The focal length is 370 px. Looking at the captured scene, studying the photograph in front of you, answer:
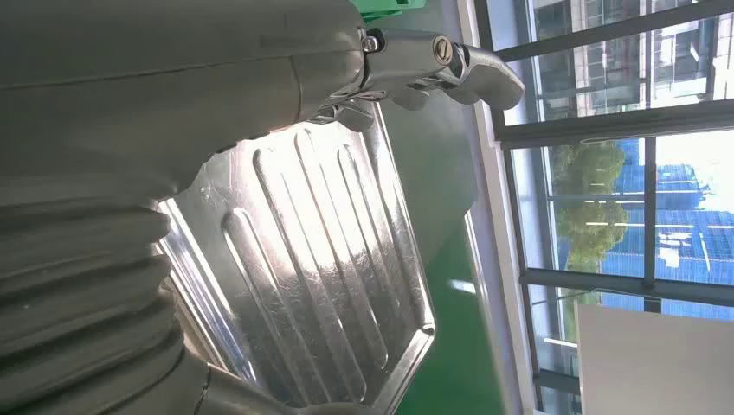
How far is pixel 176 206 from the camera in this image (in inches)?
8.08

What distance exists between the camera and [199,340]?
21.0 centimetres

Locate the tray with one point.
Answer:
[303, 269]
